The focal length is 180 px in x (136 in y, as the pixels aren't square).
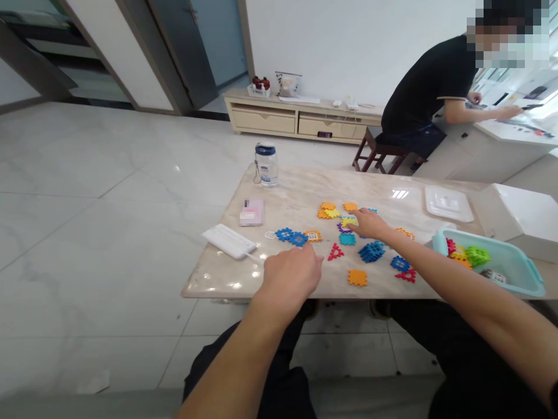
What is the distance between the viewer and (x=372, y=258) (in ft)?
1.64

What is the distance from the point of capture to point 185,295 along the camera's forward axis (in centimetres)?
49.6

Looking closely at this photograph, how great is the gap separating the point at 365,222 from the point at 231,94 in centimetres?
181.7

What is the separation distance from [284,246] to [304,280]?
31.0cm

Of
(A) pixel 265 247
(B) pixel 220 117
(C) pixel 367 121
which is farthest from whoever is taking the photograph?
(B) pixel 220 117

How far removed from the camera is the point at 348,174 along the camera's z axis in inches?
32.57

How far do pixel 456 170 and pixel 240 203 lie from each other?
117.1 cm

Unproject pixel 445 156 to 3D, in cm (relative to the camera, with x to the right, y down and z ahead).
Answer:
(101.9, -43.7, 93.1)

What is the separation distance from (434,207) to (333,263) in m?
0.55

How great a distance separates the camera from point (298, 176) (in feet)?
2.69

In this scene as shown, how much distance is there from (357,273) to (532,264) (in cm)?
46.2

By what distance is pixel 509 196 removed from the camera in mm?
519

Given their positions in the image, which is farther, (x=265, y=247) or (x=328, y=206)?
(x=328, y=206)

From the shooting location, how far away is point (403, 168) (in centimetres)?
154.7

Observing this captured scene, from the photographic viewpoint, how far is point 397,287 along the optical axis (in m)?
0.45

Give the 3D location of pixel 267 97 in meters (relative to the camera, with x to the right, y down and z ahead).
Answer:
(-0.092, -1.255, 1.584)

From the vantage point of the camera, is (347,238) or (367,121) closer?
(347,238)

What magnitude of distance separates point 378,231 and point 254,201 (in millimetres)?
445

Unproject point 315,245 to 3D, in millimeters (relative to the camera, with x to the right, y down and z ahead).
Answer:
(115, 148, 563)

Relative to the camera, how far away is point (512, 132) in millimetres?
666

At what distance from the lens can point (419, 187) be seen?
753 millimetres

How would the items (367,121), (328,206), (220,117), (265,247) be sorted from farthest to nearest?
(220,117) > (367,121) > (328,206) > (265,247)

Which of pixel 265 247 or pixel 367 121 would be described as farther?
pixel 367 121
